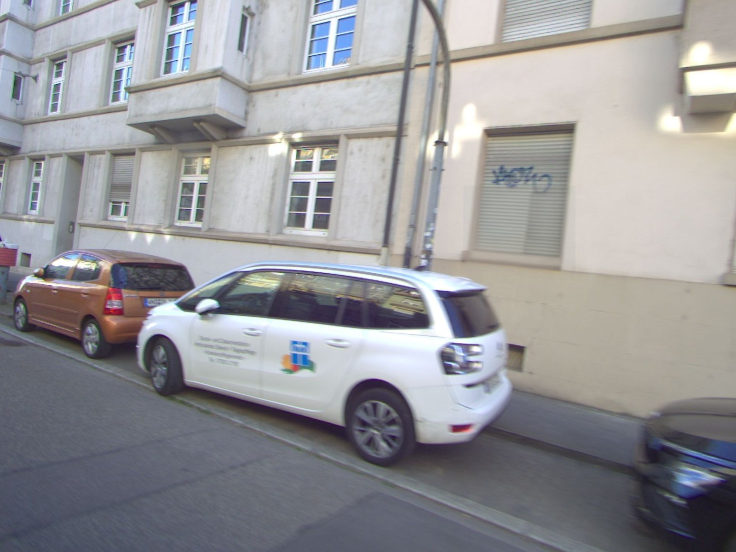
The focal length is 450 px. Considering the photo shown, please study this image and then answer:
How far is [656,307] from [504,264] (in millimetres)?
2109

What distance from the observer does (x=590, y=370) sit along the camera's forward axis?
6228mm

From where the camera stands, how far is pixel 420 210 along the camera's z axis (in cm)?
796

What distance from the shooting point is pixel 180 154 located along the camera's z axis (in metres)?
12.0

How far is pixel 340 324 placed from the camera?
4.22 metres

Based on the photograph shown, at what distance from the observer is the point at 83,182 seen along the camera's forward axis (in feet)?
47.1

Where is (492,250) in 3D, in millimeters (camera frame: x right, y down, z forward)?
(2057, -396, 7392)

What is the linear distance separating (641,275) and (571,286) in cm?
91

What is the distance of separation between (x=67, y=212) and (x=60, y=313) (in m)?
10.1

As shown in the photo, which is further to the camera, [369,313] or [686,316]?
[686,316]

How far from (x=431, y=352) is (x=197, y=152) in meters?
9.92

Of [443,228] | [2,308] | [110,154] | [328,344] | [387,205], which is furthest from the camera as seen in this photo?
[110,154]

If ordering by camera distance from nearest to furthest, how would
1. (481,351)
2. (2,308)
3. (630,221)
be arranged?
(481,351), (630,221), (2,308)

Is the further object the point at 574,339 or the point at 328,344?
the point at 574,339

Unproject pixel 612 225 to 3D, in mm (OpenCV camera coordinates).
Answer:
(3452, -690, 6281)

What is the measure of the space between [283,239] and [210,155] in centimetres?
335

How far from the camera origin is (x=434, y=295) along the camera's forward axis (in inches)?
155

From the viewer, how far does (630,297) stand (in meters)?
6.04

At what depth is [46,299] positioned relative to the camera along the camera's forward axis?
7.30m

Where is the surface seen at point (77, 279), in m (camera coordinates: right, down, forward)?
(-4.45, 0.07, 7.20)

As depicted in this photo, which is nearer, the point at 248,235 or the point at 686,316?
the point at 686,316

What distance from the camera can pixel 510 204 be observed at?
766cm

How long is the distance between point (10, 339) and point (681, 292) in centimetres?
1005
